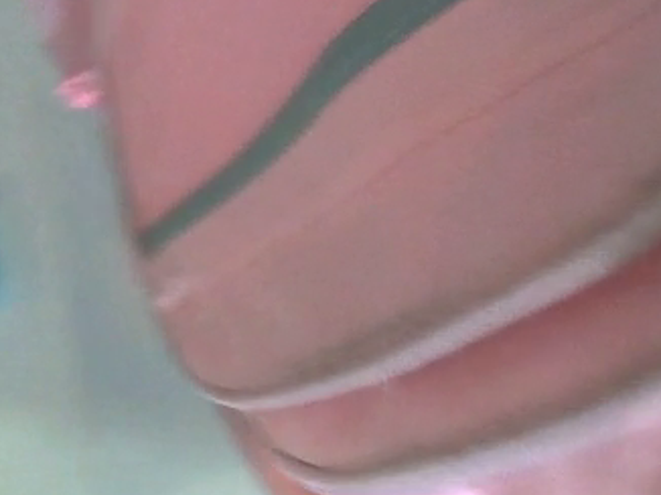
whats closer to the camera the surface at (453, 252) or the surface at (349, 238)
Should be the surface at (453, 252).
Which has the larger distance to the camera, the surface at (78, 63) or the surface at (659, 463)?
That would be the surface at (78, 63).
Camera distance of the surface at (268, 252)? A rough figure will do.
Close to 20 centimetres.
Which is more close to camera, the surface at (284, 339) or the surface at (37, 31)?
The surface at (284, 339) is closest.
